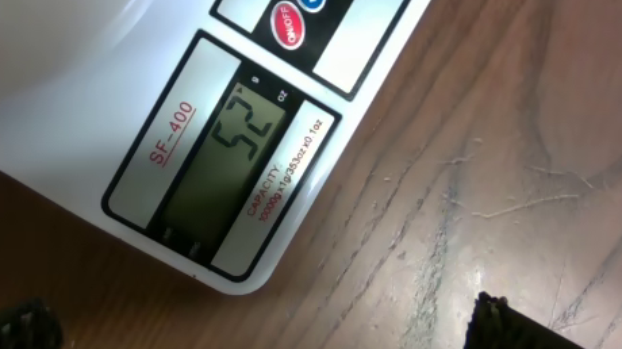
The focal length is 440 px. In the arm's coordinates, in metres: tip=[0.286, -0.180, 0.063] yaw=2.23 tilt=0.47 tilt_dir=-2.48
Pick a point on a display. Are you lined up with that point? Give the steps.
Display: at (211, 192)
Going straight down, the gripper lands at: (264, 272)
Error right in the picture ≈ -0.018 m
Error up in the picture ≈ 0.027 m
Picture right, in the arm's axes = (cos(yaw), sin(yaw)) = (cos(2.23), sin(2.23)) = (-0.612, 0.790)
Picture up, in the arm's axes = (-sin(yaw), cos(yaw)) = (-0.790, -0.612)
Move = error right × picture right + error up × picture up = -0.018 × (-0.612, 0.790) + 0.027 × (-0.790, -0.612) = (-0.010, -0.031) m
Goal = tip + move = (0.286, -0.180) + (-0.010, -0.031) = (0.276, -0.211) m
Distance to move = √((-0.010)² + (-0.031)²) = 0.033 m
Lined up (within 0.02 m)? 0.033 ≥ 0.02, so no
